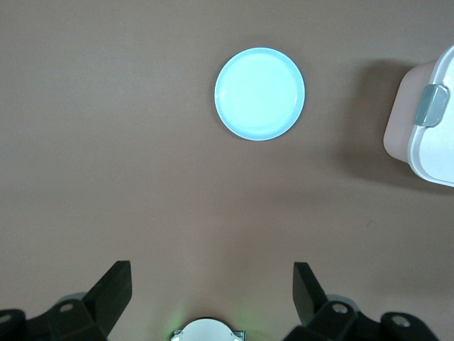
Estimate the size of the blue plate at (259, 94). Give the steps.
Real span ≈ 18.6 cm
Edge pixels: (259, 47), (259, 140)
Span in pixels = 140 - 47 = 93 px
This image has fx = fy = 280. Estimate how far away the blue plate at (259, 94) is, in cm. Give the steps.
Distance from the camera = focal length · real span / span in pixels = 280 · 18.6 / 93 = 56.0 cm
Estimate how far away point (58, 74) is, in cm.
57.9
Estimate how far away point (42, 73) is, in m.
0.579
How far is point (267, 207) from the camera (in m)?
0.639
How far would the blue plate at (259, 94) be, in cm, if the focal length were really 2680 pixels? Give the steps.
Distance from the camera = focal length · real span / span in pixels = 2680 · 18.6 / 93 = 536.0 cm
